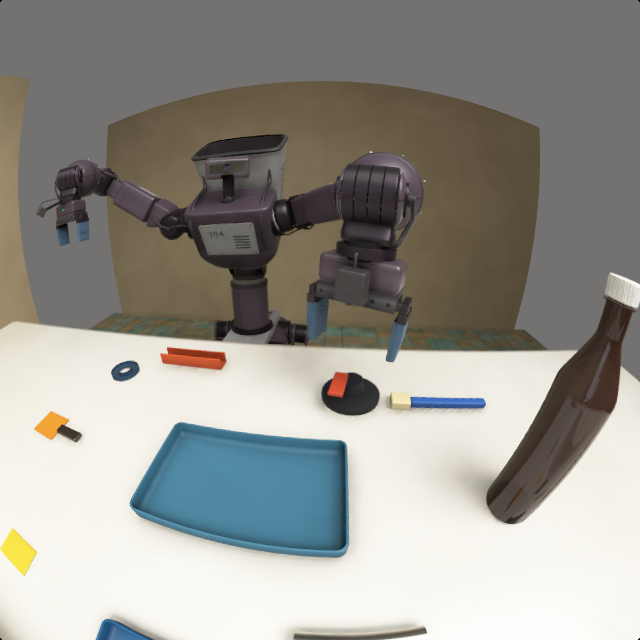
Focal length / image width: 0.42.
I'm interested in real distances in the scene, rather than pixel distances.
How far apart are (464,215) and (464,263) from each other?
0.468 meters

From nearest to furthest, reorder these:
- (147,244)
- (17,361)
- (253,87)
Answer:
(17,361)
(253,87)
(147,244)

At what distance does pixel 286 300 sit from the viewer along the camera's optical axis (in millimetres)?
2599

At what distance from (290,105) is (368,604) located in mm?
2746

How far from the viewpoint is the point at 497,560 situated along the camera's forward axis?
0.486 ft

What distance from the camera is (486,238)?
222.7cm

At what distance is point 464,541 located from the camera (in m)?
0.179

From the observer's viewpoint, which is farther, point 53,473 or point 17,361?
point 17,361

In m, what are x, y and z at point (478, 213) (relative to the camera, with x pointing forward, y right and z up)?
(2.140, 1.503, 1.010)

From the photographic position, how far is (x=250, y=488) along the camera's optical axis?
0.247m

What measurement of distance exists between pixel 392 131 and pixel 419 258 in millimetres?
1197

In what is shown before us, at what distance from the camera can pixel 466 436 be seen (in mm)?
315

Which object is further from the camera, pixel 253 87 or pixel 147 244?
pixel 147 244

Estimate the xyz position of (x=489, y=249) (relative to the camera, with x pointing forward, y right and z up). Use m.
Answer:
(2.267, 1.676, 0.697)

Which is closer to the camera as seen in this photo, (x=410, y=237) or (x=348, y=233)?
(x=348, y=233)

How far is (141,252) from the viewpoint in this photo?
2.450 m

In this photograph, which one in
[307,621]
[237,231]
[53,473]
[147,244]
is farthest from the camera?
[147,244]

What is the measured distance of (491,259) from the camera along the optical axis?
90.71 inches

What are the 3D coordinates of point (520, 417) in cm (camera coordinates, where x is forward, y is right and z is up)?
(33.4, 32.2, -15.6)

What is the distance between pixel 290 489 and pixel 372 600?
0.146 metres

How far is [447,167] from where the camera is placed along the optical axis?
6.560 ft

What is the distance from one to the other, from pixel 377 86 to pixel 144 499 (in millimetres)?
2812

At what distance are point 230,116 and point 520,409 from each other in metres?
2.782
